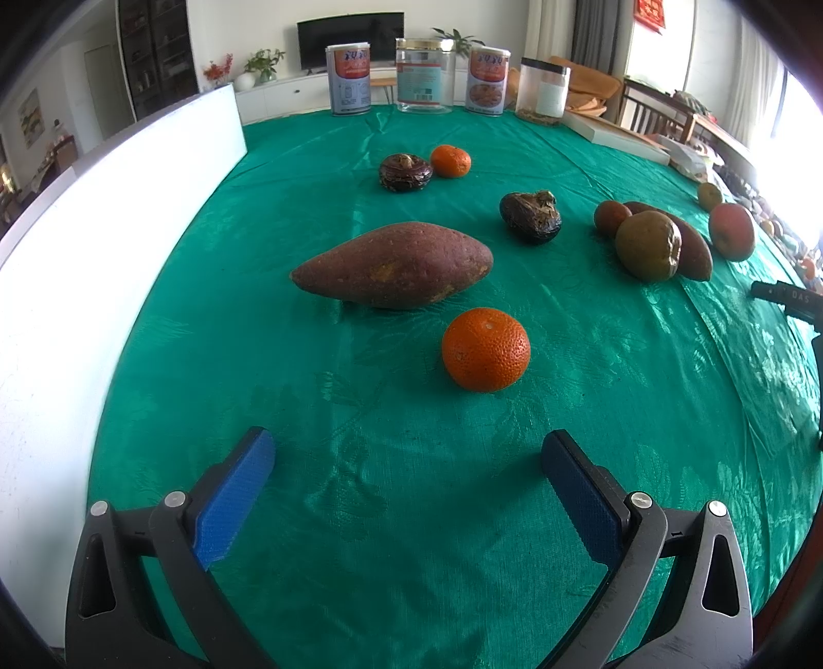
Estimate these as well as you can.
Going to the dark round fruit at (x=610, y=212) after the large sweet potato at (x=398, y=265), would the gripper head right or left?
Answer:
Right.
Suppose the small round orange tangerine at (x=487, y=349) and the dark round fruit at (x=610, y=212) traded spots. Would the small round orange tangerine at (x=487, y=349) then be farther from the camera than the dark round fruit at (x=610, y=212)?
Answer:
Yes.
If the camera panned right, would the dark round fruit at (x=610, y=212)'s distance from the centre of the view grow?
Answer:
No.
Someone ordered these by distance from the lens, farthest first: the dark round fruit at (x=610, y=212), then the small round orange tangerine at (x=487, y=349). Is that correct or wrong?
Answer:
Correct.
